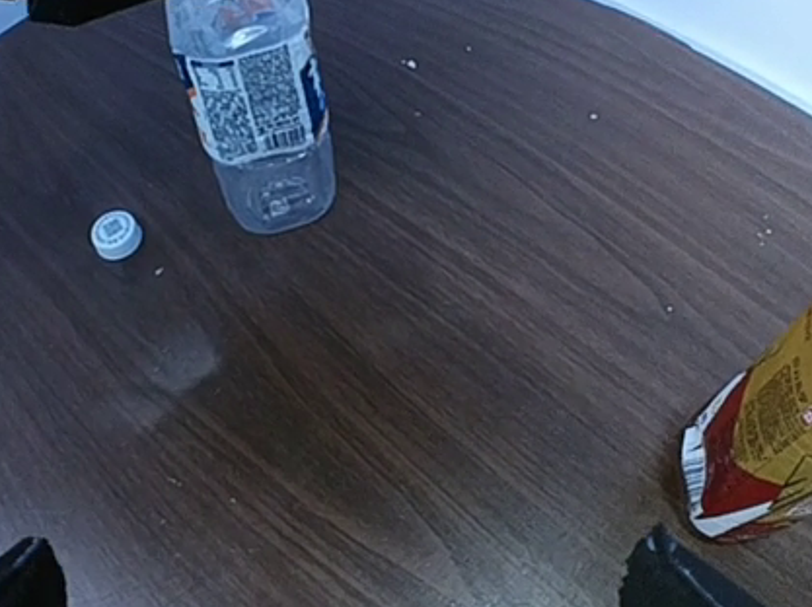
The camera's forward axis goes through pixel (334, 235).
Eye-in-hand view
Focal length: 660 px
camera frame (x forward, y right, z up): where is the bottle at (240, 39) relative to the fingertip point, in millimeters? -> 189, -43, 141
